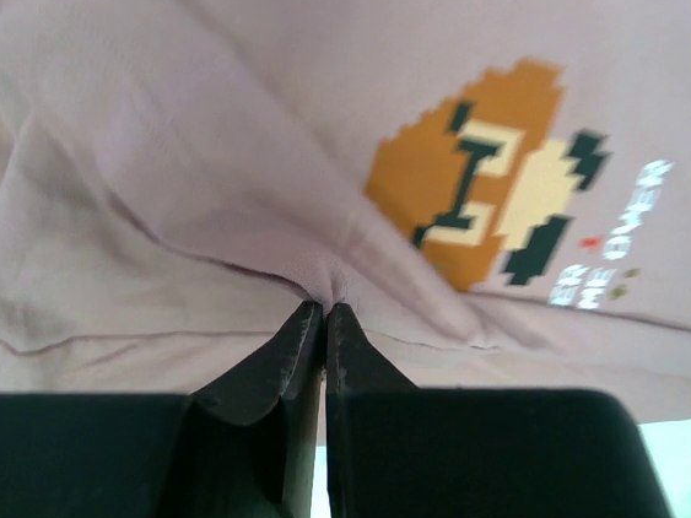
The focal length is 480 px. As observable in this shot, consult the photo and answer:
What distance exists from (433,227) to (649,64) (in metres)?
0.117

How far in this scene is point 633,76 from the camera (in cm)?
20.6

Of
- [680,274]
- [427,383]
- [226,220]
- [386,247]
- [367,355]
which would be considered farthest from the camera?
[680,274]

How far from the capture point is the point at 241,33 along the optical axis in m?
0.153

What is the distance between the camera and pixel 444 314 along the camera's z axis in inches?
8.98

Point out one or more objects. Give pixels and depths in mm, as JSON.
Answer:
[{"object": "graphic", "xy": [485, 176], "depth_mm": 208}, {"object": "t-shirt", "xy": [203, 139], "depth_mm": 165}]

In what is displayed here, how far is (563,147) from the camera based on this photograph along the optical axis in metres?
0.213

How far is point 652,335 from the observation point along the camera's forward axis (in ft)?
1.001

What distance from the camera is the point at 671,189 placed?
0.813ft

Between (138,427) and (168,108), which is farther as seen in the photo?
(168,108)

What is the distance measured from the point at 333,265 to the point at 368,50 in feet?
0.274

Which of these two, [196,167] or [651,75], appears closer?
[196,167]

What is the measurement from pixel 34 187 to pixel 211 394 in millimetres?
115

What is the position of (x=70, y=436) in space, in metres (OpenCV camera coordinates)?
(-0.019, 0.012, 0.032)

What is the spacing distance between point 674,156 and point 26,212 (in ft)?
0.924

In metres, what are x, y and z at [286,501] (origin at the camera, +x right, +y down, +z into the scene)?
(-0.008, 0.034, 0.066)

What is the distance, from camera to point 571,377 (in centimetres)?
28.8

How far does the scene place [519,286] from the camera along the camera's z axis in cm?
24.8
